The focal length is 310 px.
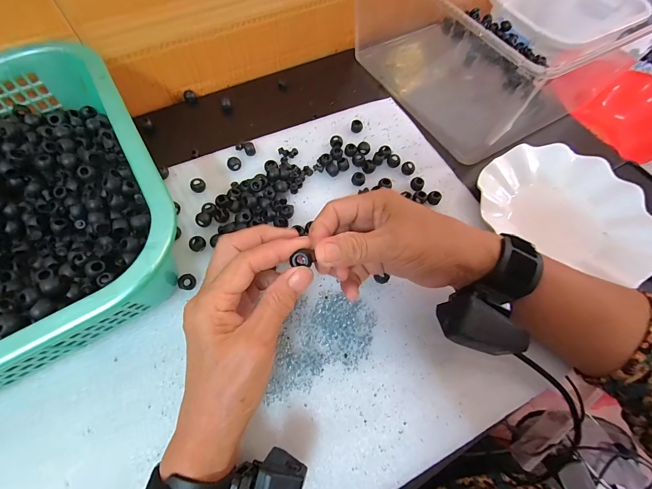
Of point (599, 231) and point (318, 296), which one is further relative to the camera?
point (599, 231)

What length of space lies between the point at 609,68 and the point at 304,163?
1.943 ft

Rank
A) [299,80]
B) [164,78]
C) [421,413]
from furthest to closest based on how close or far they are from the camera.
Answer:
[299,80] > [164,78] > [421,413]

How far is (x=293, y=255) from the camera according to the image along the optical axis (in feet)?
0.699

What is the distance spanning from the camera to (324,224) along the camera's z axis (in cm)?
23.7

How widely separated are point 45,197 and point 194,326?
0.775 feet

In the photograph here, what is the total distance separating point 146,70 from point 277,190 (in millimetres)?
230

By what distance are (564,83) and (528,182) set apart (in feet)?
1.223

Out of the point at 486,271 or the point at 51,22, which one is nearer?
the point at 486,271

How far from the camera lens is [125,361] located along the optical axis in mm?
267

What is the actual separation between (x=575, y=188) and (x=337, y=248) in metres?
0.345

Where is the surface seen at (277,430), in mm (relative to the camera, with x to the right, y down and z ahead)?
(-39, 149, 249)

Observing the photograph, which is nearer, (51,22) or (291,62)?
(51,22)

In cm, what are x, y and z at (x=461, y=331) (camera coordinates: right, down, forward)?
(9.7, 6.1, 22.0)

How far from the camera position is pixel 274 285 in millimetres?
205

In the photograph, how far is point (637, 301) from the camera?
242 millimetres

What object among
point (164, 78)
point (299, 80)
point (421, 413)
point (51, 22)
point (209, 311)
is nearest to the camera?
point (209, 311)

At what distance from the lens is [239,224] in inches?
12.19

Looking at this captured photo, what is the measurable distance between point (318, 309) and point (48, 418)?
23.1cm

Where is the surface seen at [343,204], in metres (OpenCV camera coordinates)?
(0.014, -0.032, 0.242)

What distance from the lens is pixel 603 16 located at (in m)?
0.611

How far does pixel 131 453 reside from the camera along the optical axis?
0.791 ft

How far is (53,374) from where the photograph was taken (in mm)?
259
